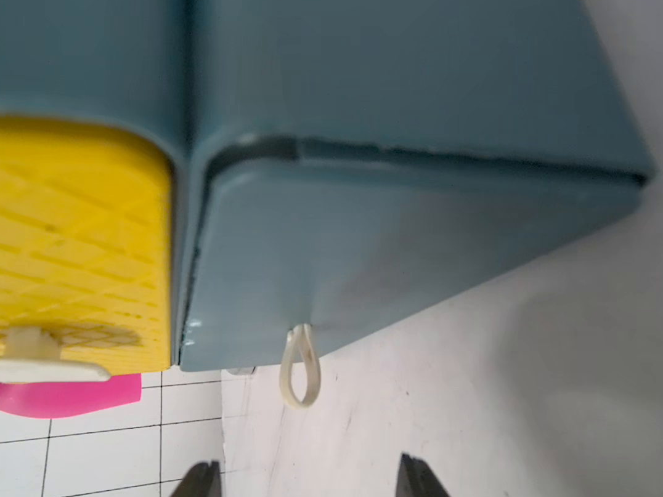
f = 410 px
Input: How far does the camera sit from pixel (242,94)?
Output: 5 cm
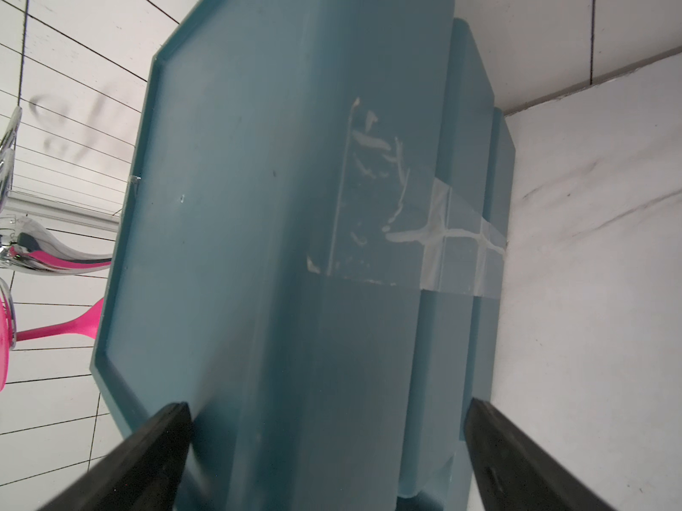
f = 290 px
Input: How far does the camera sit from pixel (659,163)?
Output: 20 cm
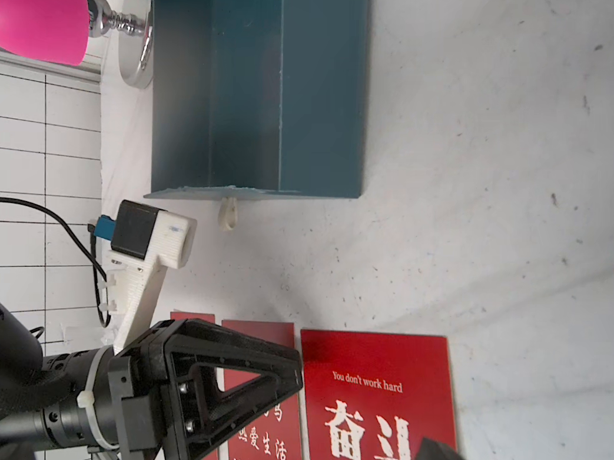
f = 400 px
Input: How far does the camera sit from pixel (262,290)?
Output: 31 cm
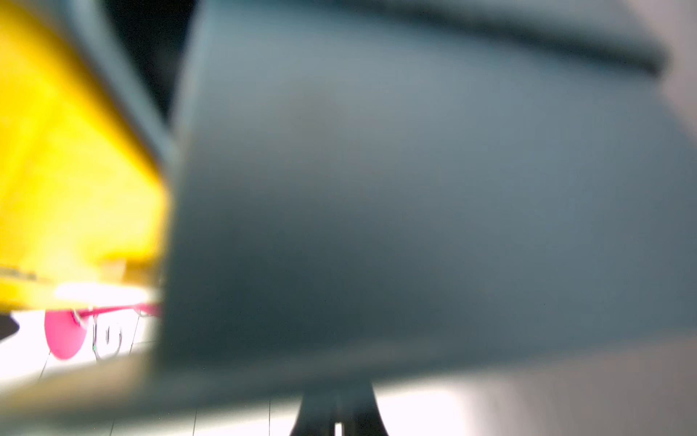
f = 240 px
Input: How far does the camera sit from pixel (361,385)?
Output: 7 cm
